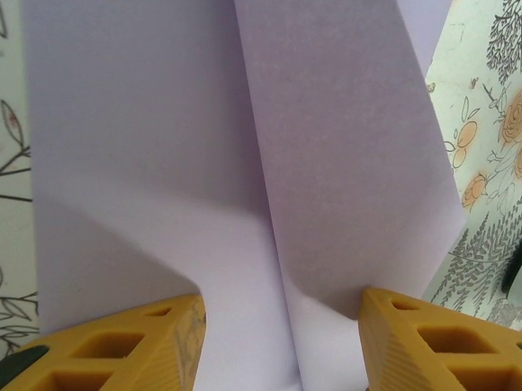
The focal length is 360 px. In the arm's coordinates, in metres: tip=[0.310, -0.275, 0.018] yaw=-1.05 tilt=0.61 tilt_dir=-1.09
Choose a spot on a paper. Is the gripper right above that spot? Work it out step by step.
Paper: at (368, 213)
Going straight down, the gripper lands at: (256, 283)
Gap right in the picture ≈ 0.024 m
Gap up in the picture ≈ 0.023 m
Picture right, in the arm's axes = (cos(yaw), sin(yaw)) = (cos(-1.05), sin(-1.05)) = (0.498, -0.867)
Picture up, in the arm's axes = (-sin(yaw), cos(yaw)) = (0.867, 0.498)
Move = gap right × picture right + gap up × picture up = 0.024 × (0.498, -0.867) + 0.023 × (0.867, 0.498) = (0.032, -0.009) m
Target = tip + move = (0.310, -0.275) + (0.032, -0.009) = (0.342, -0.284) m
Length of the move = √(0.032² + (-0.009)²) = 0.033 m
Lined up (within 0.02 m)? 0.033 ≥ 0.02, so no
